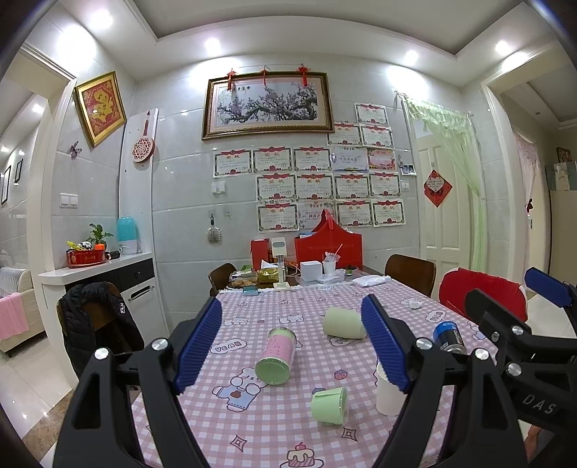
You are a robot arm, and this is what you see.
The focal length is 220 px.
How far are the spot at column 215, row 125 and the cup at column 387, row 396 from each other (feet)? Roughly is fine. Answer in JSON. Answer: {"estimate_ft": 6}
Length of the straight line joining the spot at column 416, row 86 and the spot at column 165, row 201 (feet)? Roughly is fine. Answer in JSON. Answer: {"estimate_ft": 8}
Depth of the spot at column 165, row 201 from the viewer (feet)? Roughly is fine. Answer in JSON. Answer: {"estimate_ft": 5}
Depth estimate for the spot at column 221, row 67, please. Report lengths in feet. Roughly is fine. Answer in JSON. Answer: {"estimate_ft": 4}
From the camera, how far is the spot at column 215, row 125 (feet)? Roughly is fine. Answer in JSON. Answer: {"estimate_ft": 5}
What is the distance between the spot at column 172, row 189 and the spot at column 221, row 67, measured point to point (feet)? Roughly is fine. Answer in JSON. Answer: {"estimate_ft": 4}
